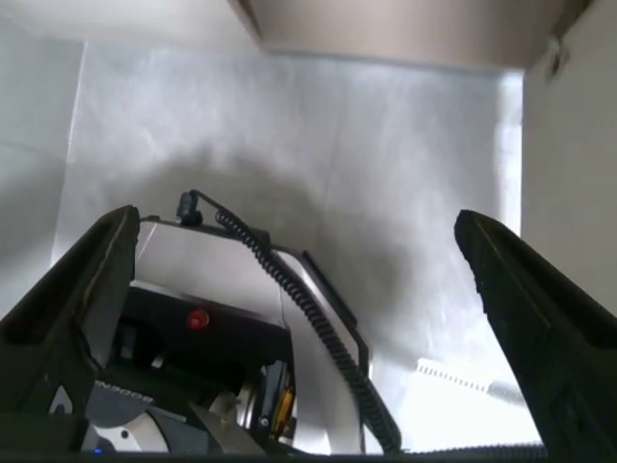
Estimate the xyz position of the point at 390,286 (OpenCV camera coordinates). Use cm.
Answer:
(14.1, 9.6, 75.5)

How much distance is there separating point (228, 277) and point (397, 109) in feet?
1.38

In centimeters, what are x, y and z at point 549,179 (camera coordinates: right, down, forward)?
(27.3, -6.0, 50.5)

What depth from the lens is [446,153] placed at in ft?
2.39

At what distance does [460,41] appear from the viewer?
56.1cm

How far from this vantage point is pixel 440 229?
2.408ft

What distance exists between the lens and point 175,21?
56.5 centimetres

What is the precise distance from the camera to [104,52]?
80.7 cm

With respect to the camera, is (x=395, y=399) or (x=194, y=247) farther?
(x=395, y=399)

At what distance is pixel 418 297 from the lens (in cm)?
74.8

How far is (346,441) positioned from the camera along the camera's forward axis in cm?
50.7

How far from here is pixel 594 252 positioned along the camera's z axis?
1.345ft

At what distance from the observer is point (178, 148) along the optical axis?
2.639ft

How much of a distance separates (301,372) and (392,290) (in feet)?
0.94

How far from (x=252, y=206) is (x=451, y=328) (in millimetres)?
413

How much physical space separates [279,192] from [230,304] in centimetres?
29.0

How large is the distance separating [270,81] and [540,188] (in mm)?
477

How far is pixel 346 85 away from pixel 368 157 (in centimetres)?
13.3

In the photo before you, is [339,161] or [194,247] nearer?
[194,247]

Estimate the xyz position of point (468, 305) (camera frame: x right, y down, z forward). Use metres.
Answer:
(0.267, 0.124, 0.735)
